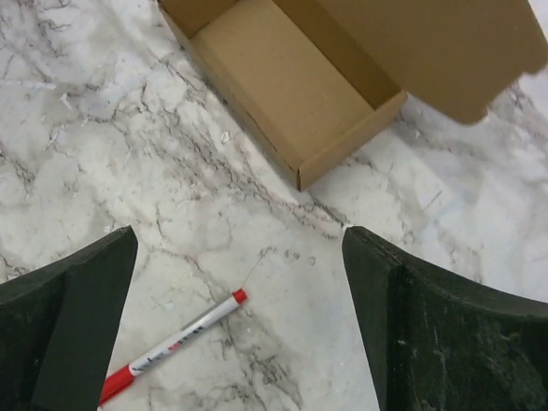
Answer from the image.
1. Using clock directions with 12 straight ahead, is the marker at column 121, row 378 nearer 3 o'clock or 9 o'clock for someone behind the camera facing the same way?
9 o'clock
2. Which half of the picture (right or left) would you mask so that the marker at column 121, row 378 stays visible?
right
